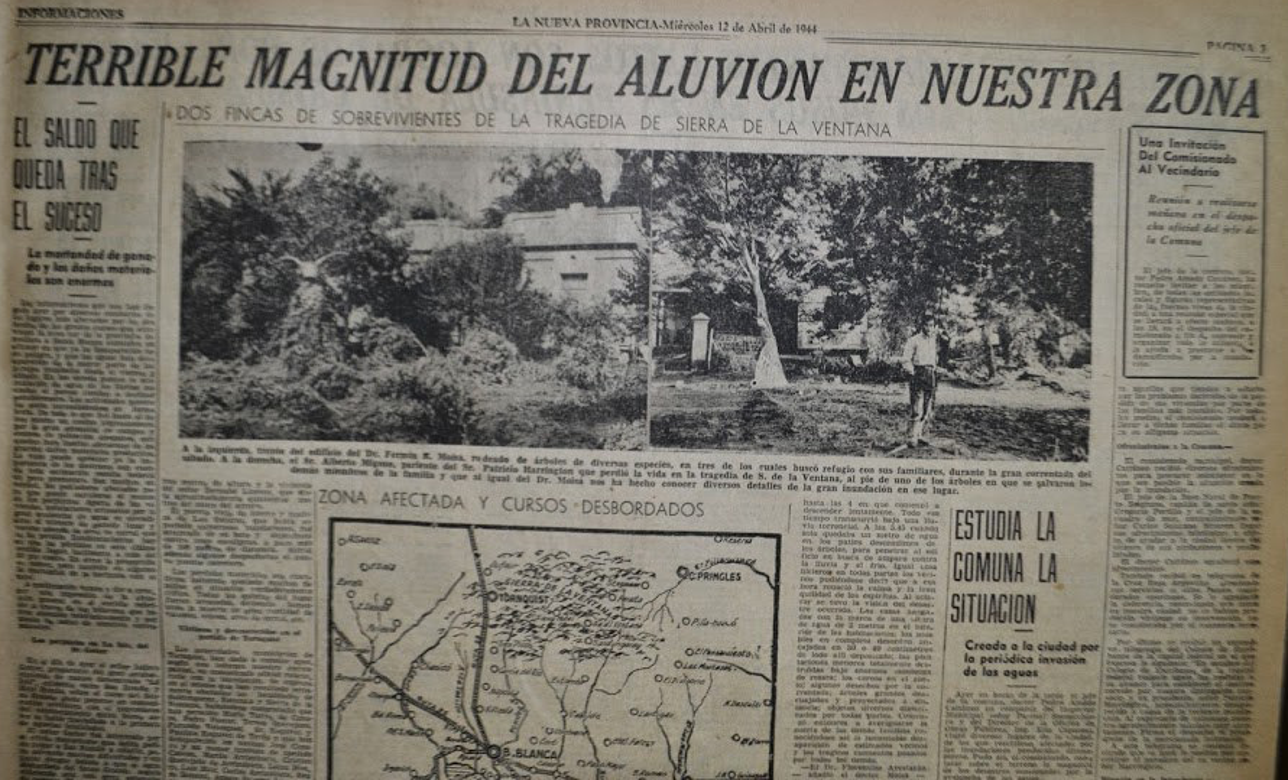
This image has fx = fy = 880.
[request] depth from camera for the left photograph seen at (x=414, y=293)
[reply] Looks like 0.295 metres.
[request] Give me the depth of the right photograph seen at (x=870, y=304).
[reply] It's 0.295 metres away.
[request] Next: overall length of the left photograph seen at (x=414, y=293).
[reply] I'd put the left photograph seen at (x=414, y=293) at 0.155 metres.
[request] How long is the right photograph seen at (x=870, y=304) from one end to the other?
[reply] Estimated 0.145 metres.
